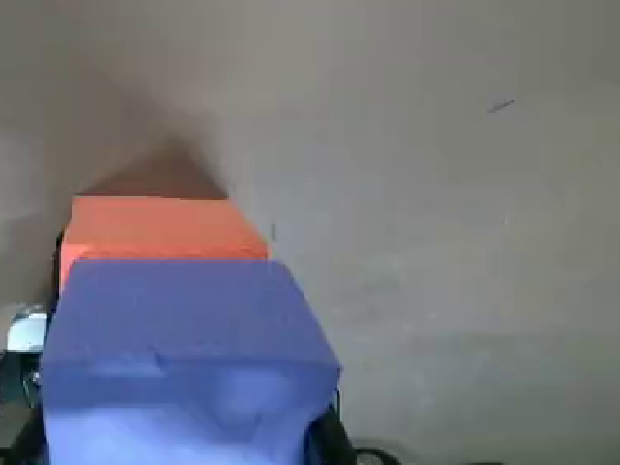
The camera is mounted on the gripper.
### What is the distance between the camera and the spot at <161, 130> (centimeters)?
About 22.7 cm from the camera.

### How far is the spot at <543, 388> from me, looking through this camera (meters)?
0.310 m or so.

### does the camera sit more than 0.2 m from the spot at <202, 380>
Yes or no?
No

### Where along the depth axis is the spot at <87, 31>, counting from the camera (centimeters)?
The spot at <87, 31> sits about 21.0 cm away.

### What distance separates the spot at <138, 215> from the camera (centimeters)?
It's 20.8 cm away.

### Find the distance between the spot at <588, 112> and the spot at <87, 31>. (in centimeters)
approx 20.4 cm

